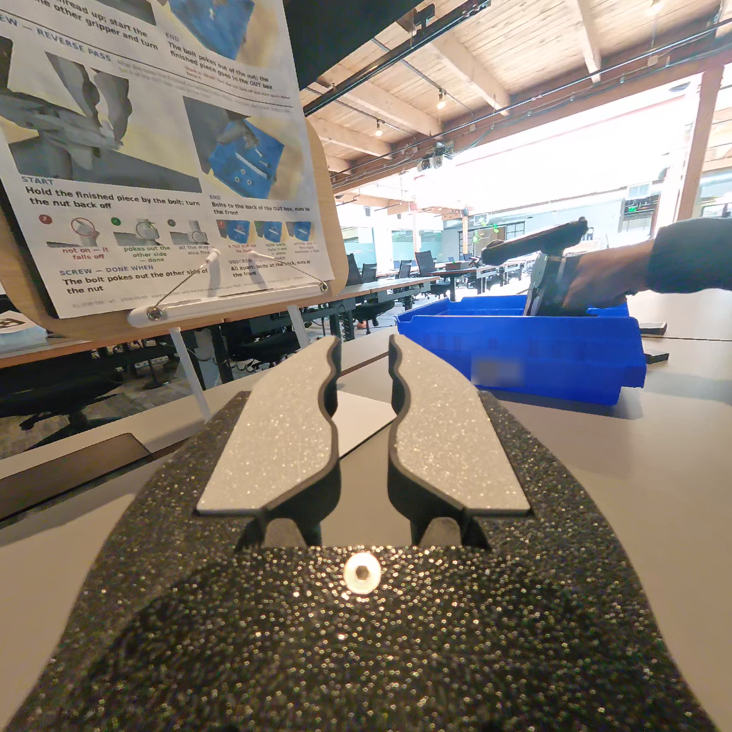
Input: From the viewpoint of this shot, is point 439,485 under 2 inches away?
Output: No.
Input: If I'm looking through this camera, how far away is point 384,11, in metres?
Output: 1.934 metres.
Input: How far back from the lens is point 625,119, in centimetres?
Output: 450.7 centimetres.
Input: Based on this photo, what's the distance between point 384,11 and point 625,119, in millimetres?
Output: 4709 millimetres.
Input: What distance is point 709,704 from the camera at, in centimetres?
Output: 12.1 centimetres.
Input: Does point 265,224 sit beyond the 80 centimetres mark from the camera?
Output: No.
